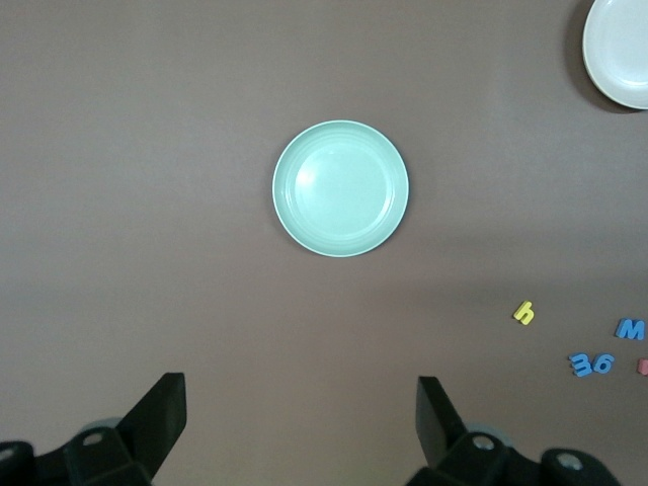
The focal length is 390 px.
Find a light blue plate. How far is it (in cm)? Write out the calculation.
Pixel: (340, 186)
Endpoints: (272, 188), (408, 188)
Span in pixels = 408 - 272 = 136 px
Actual span ≈ 20.0 cm
Distance from the camera = focal length · actual span / span in pixels = 390 · 20.0 / 136 = 57.4 cm
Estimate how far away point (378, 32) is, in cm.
57.1
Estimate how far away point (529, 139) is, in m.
0.587
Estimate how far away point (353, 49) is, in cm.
57.5
